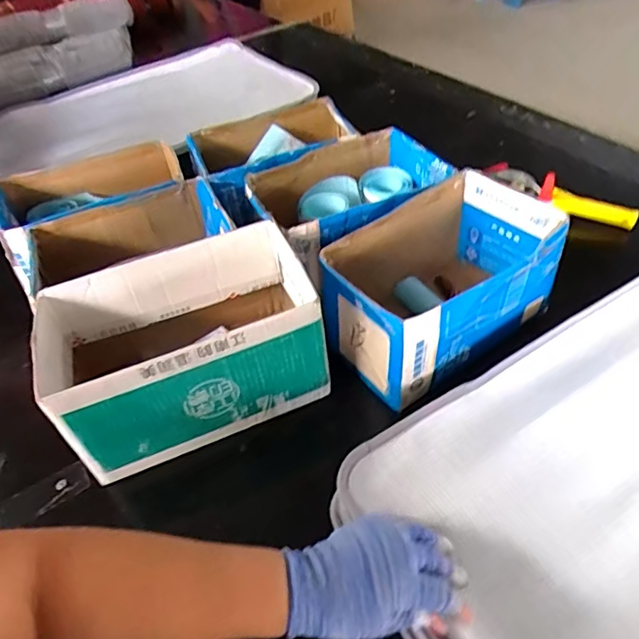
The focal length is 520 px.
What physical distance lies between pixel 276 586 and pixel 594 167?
0.970 m

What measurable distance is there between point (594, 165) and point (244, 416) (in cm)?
84.1

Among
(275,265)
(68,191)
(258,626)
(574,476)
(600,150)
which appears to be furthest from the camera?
(600,150)

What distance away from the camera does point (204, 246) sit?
64.9 cm

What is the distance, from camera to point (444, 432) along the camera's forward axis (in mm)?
555

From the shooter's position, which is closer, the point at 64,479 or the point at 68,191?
the point at 64,479

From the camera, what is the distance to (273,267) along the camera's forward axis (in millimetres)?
687

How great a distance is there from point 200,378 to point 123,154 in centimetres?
50.9

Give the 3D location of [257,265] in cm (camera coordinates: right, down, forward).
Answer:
(-8.2, -7.1, 68.0)

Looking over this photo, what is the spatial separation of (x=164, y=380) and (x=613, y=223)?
74.8 centimetres

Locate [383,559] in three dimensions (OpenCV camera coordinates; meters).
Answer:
(0.051, 0.193, 0.414)

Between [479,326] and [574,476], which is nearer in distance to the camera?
[574,476]

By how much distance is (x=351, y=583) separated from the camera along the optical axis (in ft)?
1.318

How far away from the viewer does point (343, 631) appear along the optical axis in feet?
1.303

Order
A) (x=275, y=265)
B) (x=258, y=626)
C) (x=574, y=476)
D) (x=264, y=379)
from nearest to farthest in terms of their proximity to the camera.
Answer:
(x=258, y=626) → (x=574, y=476) → (x=264, y=379) → (x=275, y=265)

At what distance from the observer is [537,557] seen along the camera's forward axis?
46.7 cm

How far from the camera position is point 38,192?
90.3 centimetres

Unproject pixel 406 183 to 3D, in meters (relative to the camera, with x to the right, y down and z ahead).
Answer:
(0.136, -0.213, 0.806)

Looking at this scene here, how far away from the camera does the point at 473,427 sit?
559 mm

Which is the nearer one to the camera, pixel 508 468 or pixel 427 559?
pixel 427 559

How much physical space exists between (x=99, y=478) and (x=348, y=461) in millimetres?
298

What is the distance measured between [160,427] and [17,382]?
350 mm

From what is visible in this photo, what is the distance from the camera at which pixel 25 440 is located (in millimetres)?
731
